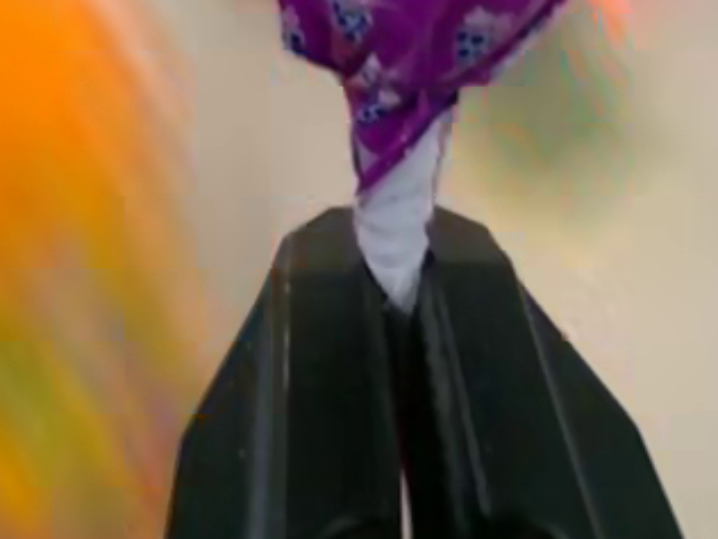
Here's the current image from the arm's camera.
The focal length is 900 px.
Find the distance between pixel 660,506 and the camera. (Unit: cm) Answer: Approximately 6.5 cm
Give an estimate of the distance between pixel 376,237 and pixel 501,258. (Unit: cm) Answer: Approximately 1.1 cm
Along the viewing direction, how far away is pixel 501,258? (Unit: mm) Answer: Approximately 80 mm
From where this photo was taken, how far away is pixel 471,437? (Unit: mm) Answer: Approximately 65 mm
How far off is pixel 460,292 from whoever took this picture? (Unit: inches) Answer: Approximately 3.0 in
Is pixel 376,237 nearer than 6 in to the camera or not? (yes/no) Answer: Yes
